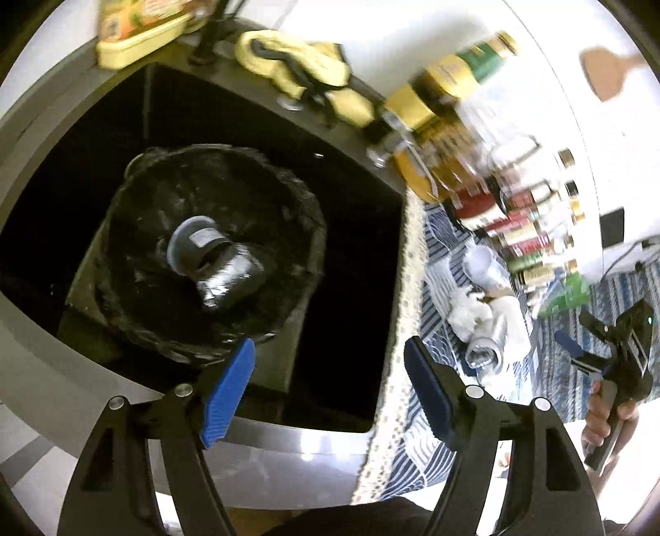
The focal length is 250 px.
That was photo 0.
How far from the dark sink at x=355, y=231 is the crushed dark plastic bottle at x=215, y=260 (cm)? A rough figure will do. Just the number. 22
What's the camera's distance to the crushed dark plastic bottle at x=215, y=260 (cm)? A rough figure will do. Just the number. 29
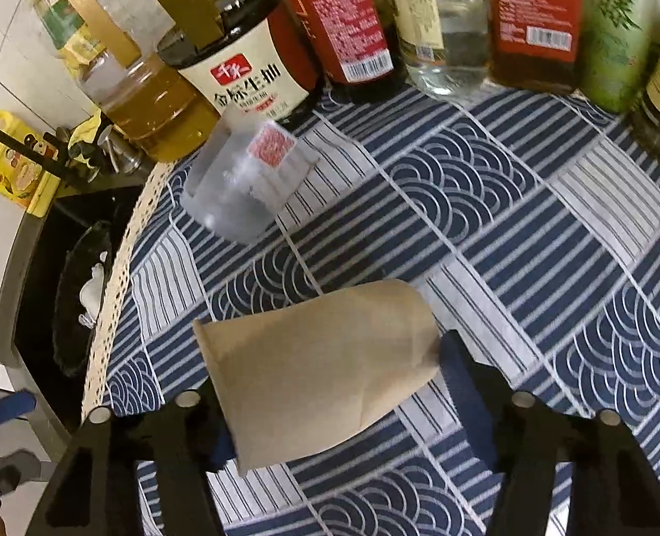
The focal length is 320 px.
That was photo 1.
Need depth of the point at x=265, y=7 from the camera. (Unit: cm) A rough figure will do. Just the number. 16
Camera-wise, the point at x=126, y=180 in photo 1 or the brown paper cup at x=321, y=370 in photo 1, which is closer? brown paper cup at x=321, y=370 in photo 1
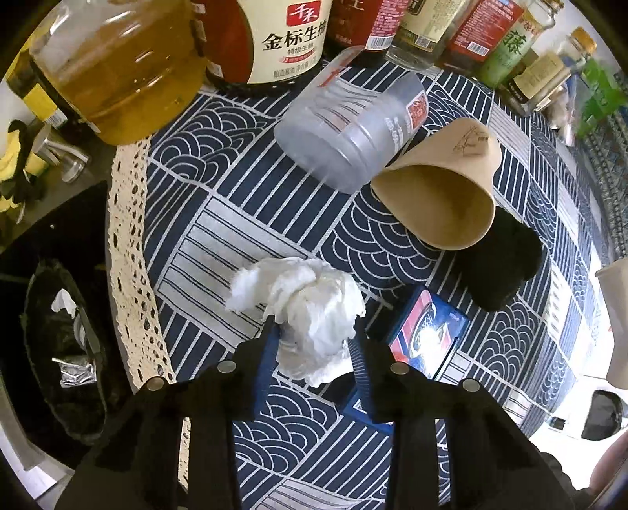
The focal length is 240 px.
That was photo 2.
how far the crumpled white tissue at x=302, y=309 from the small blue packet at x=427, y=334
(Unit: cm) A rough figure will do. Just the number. 8
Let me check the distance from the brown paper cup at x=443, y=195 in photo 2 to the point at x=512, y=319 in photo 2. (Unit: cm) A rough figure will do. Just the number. 13
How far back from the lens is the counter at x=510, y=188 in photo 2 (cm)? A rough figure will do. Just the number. 17
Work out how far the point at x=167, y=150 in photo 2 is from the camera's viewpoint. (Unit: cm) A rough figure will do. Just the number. 14
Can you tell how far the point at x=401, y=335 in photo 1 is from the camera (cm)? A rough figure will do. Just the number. 11
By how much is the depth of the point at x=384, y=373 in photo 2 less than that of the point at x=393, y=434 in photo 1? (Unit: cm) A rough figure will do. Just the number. 7
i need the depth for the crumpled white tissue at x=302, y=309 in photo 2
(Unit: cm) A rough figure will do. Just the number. 10
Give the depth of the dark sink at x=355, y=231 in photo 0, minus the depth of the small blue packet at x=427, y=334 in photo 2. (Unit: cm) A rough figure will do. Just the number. 27
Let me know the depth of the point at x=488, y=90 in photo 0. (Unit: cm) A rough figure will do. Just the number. 23
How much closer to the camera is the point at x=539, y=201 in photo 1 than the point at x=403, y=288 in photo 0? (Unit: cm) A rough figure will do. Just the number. 13
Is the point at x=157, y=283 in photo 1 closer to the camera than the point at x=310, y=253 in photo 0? Yes
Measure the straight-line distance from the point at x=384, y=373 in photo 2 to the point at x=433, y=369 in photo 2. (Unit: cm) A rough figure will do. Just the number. 7
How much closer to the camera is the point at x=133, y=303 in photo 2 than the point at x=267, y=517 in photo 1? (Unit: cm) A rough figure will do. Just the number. 2
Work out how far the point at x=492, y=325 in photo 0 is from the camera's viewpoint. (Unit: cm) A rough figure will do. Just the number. 29
